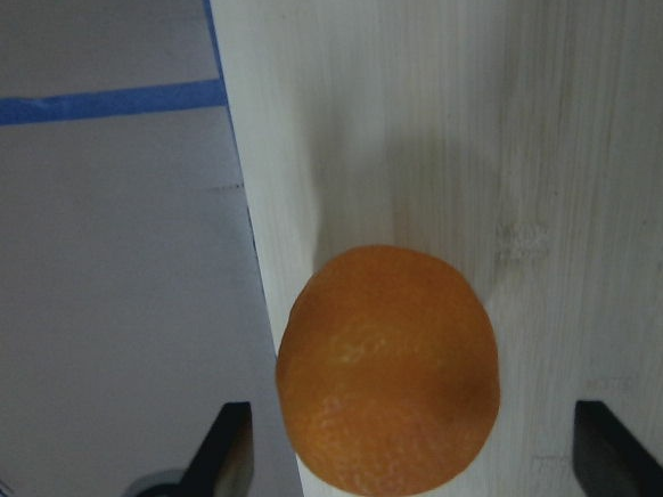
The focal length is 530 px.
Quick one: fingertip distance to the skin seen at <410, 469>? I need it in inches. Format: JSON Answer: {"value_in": 0.6}
